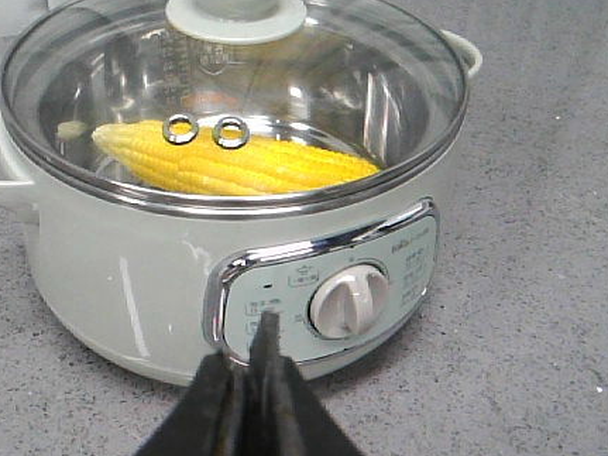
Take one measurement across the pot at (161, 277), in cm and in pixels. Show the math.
Actual span ≈ 24.0 cm
Edges: (3, 65), (433, 269)
Span in the image = √((433 - 3)² + (269 - 65)²) = 476 px
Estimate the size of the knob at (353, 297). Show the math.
Actual span ≈ 3.8 cm
Edges: (319, 332), (380, 271)
Span in the image = √((380 - 319)² + (332 - 271)²) = 86 px
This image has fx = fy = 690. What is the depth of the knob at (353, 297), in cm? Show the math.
Depth = focal length · actual span / span in the image = 690 · 3.8 / 86 = 30.5 cm
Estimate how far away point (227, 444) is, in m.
0.099
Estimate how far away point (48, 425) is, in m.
0.357
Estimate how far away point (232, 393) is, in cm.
11.1
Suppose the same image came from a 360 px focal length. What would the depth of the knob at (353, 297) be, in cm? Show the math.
Depth = focal length · actual span / span in the image = 360 · 3.8 / 86 = 15.9 cm
